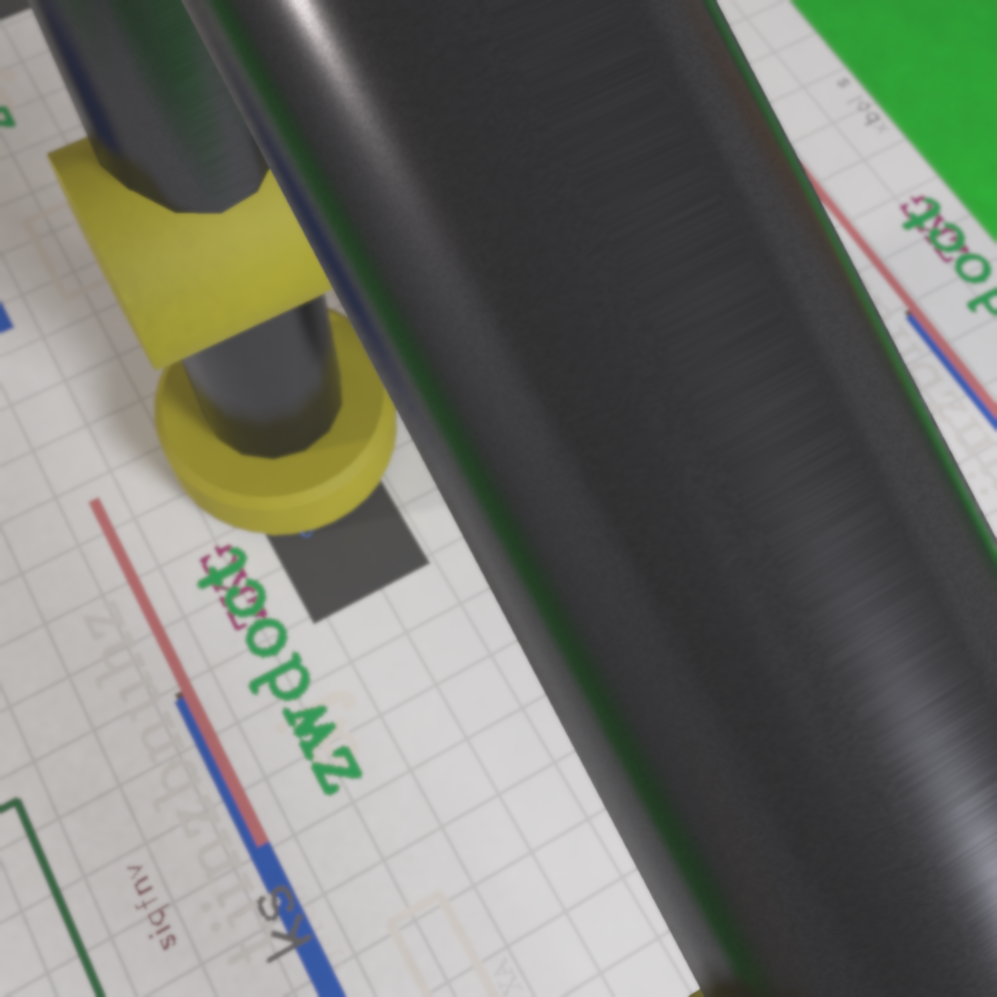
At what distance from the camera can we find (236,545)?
58.8cm

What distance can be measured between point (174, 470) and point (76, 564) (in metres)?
0.063

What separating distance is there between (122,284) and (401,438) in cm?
20.9

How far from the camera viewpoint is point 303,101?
0.507 ft

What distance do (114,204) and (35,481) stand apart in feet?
0.723

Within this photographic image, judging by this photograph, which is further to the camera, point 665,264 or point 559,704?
point 559,704

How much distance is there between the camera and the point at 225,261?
1.402 ft

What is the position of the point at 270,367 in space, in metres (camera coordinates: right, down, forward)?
(-0.084, -0.048, 0.500)

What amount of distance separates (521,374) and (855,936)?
0.071 m

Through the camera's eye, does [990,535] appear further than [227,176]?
No

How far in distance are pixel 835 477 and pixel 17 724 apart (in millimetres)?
479

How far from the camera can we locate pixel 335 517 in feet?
1.927

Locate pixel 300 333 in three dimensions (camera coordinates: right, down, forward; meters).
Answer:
(-0.072, -0.060, 0.495)

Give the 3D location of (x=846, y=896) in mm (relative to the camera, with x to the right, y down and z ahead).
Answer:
(38, 43, 148)

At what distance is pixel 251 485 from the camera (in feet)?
1.843

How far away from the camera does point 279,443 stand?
0.555 metres

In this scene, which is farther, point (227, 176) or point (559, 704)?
point (227, 176)

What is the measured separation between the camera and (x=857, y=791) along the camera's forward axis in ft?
0.481

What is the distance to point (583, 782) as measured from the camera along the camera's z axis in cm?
54.9

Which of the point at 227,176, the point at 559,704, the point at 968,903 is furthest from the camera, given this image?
the point at 227,176

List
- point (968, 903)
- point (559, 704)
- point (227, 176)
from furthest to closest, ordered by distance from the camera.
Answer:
1. point (227, 176)
2. point (559, 704)
3. point (968, 903)

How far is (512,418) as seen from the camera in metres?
0.152

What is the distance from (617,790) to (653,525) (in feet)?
0.118
